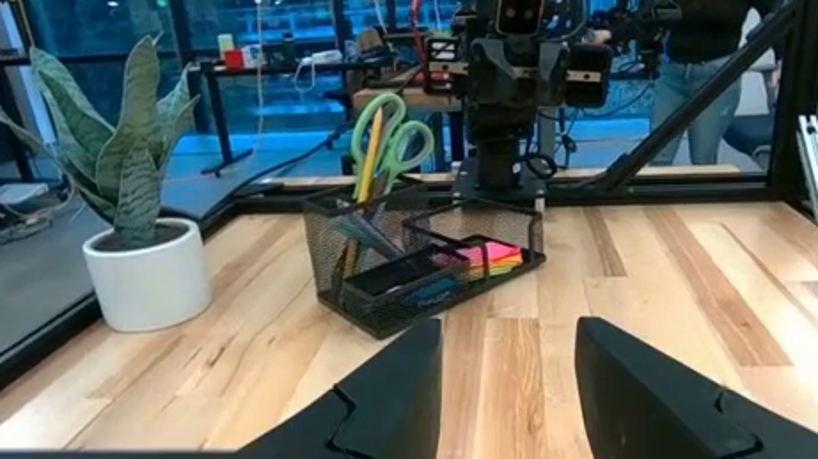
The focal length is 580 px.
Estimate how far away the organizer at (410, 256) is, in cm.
56.7
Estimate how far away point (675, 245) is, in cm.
61.4
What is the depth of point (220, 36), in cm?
383.0
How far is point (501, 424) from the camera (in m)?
0.362
